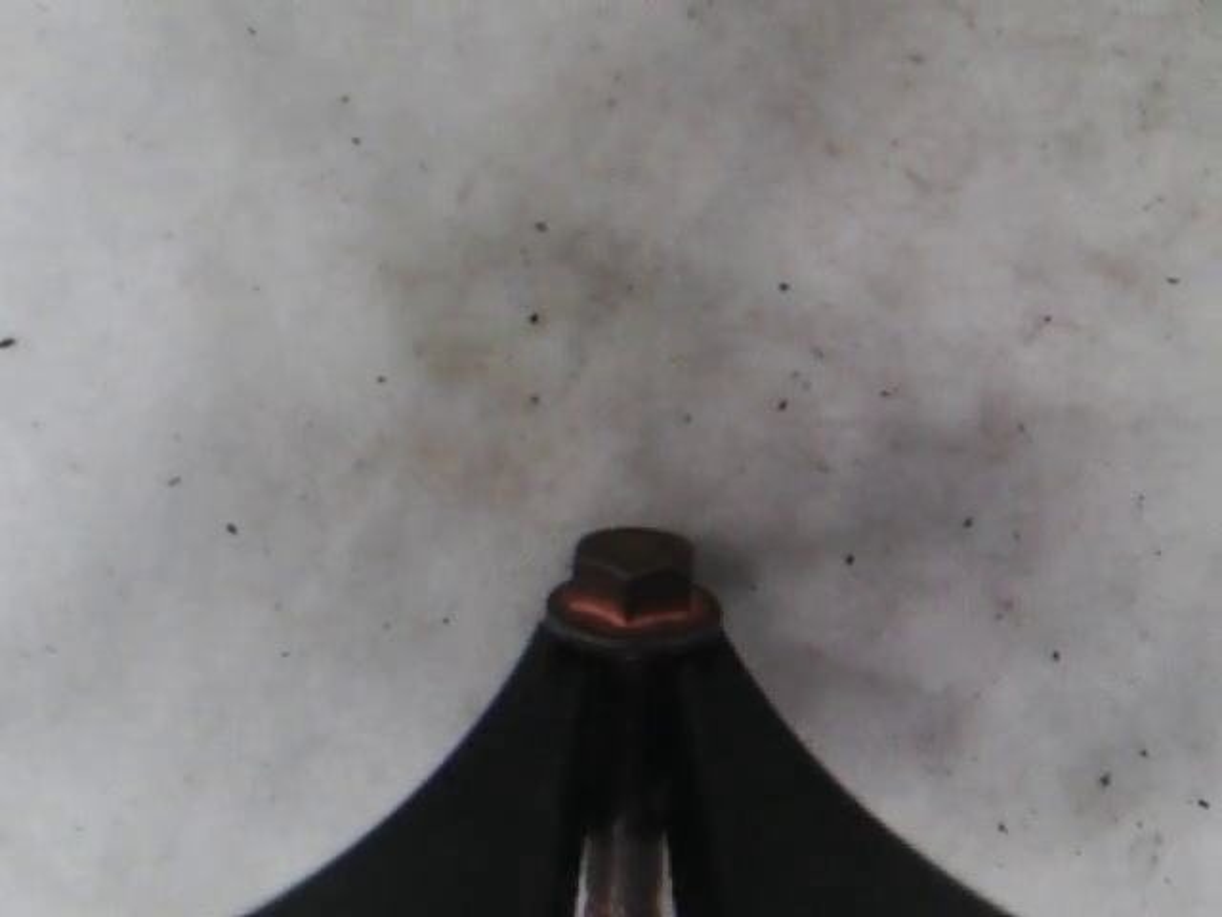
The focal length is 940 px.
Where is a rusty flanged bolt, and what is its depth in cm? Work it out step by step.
Pixel: (631, 597)
Opposite edges: (556, 588), (701, 588)
Size in the image = 701 - 556 = 145 px
Real size ~ 1.7 cm
Distance from the camera = focal length * real size / size in the image = 940 * 1.7 / 145 = 11.0 cm
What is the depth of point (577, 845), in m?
0.094
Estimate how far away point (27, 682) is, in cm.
12.0
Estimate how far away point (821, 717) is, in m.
0.121
